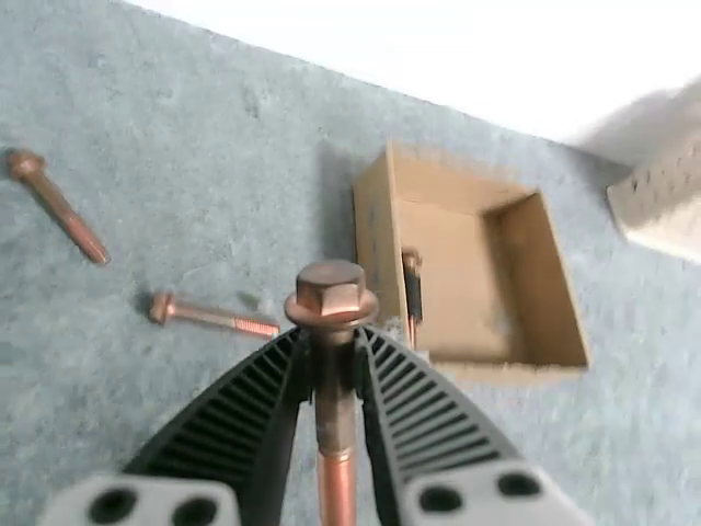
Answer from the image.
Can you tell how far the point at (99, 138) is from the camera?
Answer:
31.2 cm
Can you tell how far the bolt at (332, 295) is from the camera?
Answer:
11.0 cm
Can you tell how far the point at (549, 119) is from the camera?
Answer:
51.4 cm
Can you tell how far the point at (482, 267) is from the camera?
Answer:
40.8 cm
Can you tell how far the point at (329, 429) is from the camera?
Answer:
12.4 cm
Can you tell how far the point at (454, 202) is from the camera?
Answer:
41.6 cm
